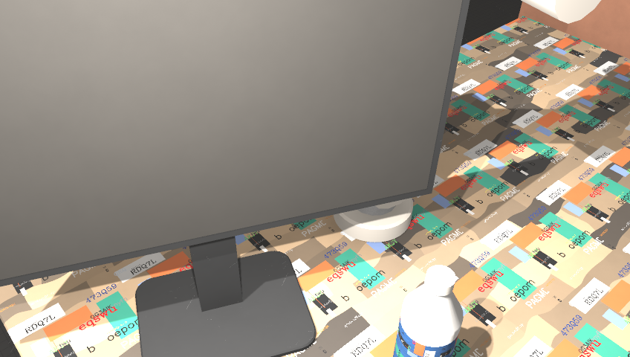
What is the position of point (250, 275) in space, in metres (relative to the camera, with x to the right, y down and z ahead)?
(-0.091, 0.137, 0.819)

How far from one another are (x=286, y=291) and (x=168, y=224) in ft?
0.74

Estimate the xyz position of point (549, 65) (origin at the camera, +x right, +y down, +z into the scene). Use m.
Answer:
(0.522, -0.252, 1.291)

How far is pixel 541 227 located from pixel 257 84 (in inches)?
22.27

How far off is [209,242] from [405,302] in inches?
9.42

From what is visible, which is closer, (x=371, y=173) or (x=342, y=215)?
(x=371, y=173)

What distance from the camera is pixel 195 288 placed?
2.624 feet

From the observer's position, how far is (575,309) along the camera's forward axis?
0.80 metres

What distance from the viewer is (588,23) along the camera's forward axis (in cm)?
135.4

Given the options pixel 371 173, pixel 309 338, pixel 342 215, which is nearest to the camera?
pixel 371 173

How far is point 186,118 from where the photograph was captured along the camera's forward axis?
56.2 cm

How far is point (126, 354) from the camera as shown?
733 mm

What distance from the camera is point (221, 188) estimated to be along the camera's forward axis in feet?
2.07

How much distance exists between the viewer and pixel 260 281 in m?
0.81

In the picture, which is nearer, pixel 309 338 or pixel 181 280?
pixel 309 338

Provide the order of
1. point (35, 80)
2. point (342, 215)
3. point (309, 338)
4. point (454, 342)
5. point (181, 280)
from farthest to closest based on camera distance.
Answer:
point (342, 215) → point (181, 280) → point (309, 338) → point (454, 342) → point (35, 80)

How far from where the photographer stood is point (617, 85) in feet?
4.03

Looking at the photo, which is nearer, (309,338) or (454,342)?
(454,342)

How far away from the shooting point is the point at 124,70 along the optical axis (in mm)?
510

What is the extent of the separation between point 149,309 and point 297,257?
0.22 meters

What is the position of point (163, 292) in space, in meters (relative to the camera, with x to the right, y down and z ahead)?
(-0.208, 0.156, 0.794)

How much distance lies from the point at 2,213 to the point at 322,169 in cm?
32.9

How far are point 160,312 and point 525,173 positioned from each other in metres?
0.65
